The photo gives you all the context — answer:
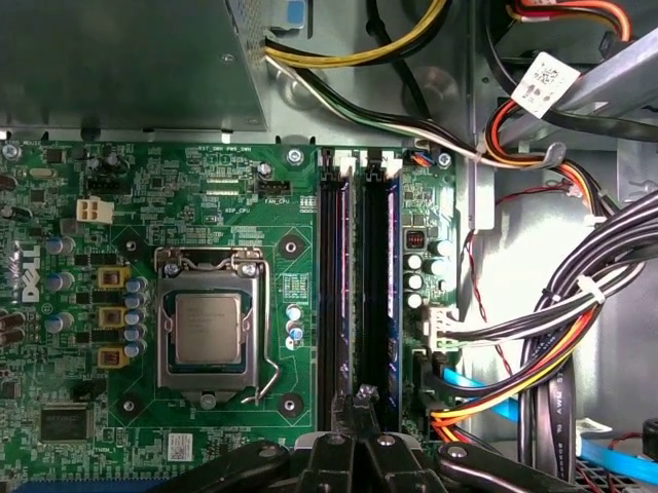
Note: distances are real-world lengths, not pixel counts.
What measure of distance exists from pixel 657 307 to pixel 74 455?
31.0 cm

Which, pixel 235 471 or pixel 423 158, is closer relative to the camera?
pixel 235 471

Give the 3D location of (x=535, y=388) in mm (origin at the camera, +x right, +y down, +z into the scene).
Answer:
(79, 52, 155)

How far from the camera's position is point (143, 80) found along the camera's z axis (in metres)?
0.146

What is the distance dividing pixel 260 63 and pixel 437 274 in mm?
121

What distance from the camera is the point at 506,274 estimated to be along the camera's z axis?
8.52 inches

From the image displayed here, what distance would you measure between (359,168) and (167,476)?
0.171 metres

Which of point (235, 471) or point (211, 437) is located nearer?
point (235, 471)

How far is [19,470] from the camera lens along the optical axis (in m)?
0.187

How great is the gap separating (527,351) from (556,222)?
3.72 inches

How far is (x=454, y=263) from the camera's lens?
0.639 feet

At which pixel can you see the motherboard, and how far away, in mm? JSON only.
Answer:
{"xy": [154, 184], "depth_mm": 192}

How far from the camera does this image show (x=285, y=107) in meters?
0.208

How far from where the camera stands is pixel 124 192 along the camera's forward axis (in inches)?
7.56

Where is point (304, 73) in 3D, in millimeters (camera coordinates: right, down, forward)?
(-10, -81, 184)

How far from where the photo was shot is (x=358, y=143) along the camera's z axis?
0.207 meters

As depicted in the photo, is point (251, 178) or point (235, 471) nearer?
point (235, 471)

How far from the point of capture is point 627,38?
12.7 cm
